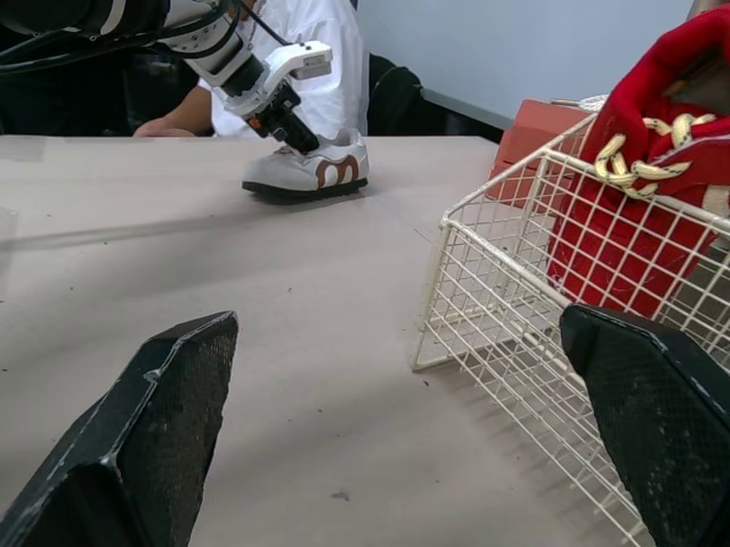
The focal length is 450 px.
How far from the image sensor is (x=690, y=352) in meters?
0.070

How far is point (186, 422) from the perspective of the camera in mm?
73

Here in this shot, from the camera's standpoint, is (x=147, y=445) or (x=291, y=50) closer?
(x=147, y=445)

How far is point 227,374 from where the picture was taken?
0.093 metres

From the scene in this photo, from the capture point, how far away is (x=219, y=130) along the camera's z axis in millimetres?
930

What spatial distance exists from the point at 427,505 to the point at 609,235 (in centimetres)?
16.0

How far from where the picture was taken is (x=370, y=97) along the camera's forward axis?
0.981 metres

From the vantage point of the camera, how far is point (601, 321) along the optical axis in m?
0.086

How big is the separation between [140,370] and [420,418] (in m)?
0.203

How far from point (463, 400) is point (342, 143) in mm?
340

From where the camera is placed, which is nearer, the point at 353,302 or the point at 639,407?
the point at 639,407

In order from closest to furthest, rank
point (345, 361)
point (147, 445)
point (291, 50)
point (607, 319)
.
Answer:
point (147, 445), point (607, 319), point (345, 361), point (291, 50)

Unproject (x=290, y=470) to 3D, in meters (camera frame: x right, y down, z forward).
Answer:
(-0.035, 0.092, 0.211)

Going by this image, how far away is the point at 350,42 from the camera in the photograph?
81.2 cm

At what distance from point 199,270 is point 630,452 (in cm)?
31.9

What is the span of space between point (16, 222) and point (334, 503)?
1.170 ft

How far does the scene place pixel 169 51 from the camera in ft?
1.152

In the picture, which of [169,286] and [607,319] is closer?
[607,319]

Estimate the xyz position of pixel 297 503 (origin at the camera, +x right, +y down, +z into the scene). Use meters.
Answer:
(-0.030, 0.101, 0.198)

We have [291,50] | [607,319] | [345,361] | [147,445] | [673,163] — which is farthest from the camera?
[291,50]

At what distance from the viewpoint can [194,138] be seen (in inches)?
24.65

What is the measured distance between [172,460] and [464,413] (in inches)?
8.44

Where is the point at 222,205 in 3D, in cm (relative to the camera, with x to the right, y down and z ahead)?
(-14.0, -7.1, 44.3)
